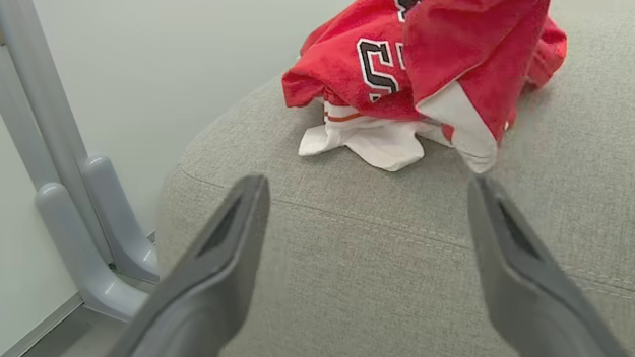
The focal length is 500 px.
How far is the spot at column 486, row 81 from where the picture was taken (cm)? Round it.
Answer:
27 cm
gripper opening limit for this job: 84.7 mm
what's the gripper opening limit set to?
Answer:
84.7 mm
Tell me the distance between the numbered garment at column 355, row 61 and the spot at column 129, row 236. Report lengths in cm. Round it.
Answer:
46 cm
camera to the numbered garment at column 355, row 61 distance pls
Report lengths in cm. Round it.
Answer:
35 cm
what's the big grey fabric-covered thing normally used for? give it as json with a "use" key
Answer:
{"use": "sitting on"}
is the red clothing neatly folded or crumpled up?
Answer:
crumpled up
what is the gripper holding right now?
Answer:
nothing, it's empty
